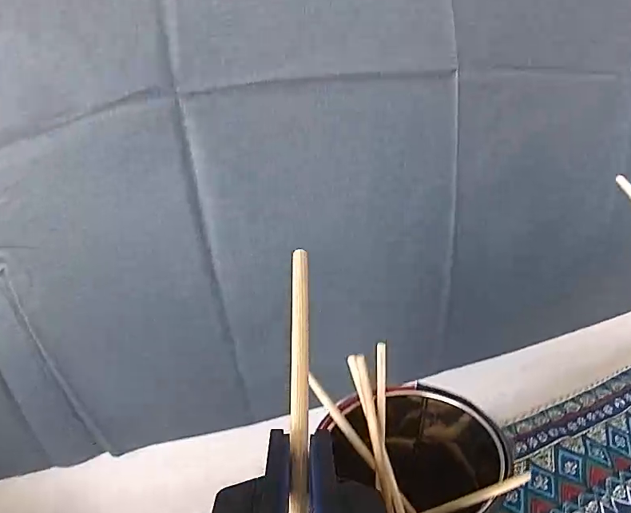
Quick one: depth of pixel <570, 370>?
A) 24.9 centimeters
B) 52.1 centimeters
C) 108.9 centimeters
B
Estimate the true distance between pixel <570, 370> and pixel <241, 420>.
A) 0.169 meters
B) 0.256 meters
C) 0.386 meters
C
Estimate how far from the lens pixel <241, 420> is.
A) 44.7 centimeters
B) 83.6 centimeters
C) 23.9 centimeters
A
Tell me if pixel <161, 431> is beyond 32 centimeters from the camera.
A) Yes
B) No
A
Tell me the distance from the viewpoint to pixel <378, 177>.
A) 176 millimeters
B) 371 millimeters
B
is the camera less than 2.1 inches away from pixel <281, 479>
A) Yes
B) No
B
